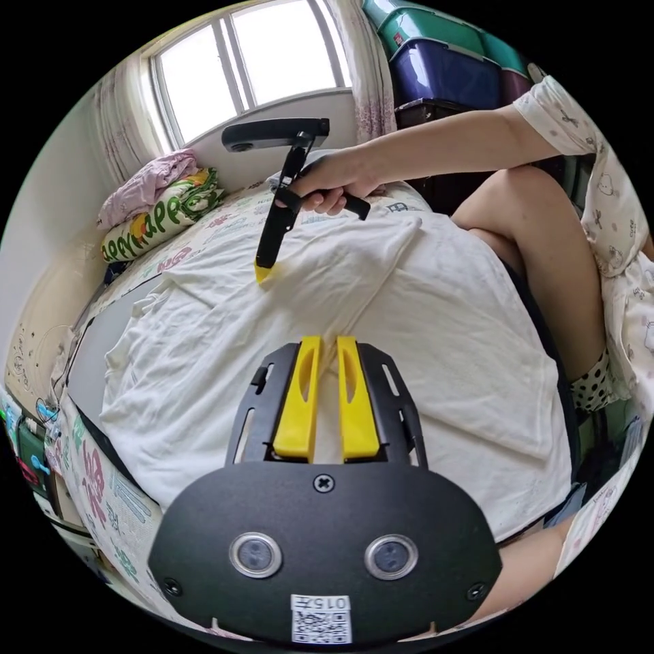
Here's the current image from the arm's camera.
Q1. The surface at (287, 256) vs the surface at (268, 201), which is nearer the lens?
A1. surface at (287, 256)

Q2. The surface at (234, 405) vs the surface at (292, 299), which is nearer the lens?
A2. surface at (234, 405)

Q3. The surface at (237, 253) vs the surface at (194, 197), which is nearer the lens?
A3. surface at (237, 253)

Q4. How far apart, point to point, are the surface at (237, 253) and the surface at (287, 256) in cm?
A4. 15.5

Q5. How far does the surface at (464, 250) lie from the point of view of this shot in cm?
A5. 30.5

